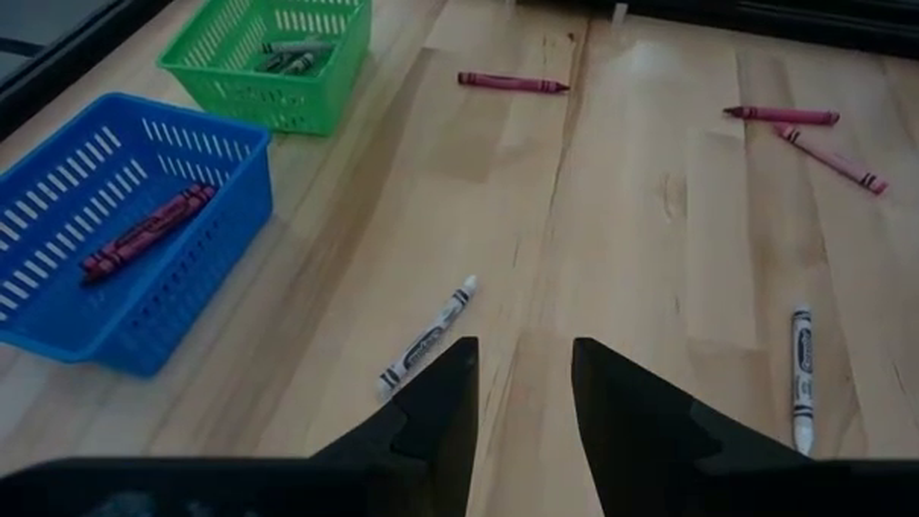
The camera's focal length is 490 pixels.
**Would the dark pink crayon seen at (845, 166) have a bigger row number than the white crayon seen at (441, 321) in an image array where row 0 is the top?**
No.

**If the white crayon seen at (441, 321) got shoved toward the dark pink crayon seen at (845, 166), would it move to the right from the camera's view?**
Yes.

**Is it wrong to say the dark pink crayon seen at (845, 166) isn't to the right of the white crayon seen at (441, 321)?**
Yes.

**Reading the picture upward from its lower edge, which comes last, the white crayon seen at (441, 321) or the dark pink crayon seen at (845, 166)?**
The dark pink crayon.

